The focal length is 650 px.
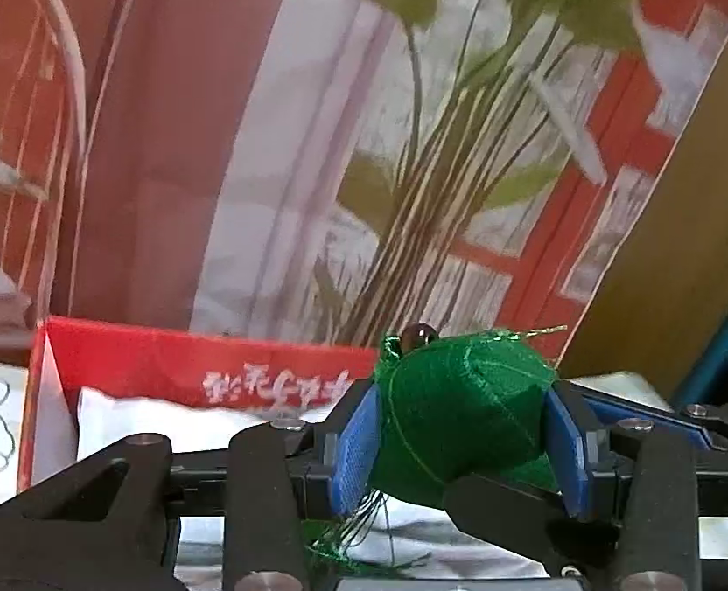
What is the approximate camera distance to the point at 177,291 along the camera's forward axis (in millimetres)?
523

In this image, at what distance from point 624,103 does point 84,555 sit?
0.539 metres

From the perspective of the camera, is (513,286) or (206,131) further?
(513,286)

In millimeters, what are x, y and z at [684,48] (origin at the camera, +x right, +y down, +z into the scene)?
(272, -211, 477)

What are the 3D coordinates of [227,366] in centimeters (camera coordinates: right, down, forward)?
(-7.2, 3.8, 33.7)

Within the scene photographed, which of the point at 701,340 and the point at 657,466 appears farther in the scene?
the point at 701,340

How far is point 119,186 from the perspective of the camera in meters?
0.457

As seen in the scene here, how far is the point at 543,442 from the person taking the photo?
129mm

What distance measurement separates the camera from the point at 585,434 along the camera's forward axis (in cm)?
10.2

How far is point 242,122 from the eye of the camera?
1.476 feet

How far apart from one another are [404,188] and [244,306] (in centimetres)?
16.8

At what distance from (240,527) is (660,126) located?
55.5 cm

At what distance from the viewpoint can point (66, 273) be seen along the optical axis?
48.9cm

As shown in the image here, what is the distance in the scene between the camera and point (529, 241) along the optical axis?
0.567 meters

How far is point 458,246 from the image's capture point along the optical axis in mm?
554

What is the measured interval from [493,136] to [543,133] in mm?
45

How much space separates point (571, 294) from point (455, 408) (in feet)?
1.697

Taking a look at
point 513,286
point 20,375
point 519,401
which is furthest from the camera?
point 513,286

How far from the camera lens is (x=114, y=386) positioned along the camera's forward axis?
1.048 ft

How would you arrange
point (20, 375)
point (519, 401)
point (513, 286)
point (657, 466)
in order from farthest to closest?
point (513, 286) > point (20, 375) > point (519, 401) > point (657, 466)

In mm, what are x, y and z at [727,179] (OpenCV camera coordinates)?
(384, -119, 602)

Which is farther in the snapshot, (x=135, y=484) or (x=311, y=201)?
(x=311, y=201)

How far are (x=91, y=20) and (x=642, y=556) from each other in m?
0.439
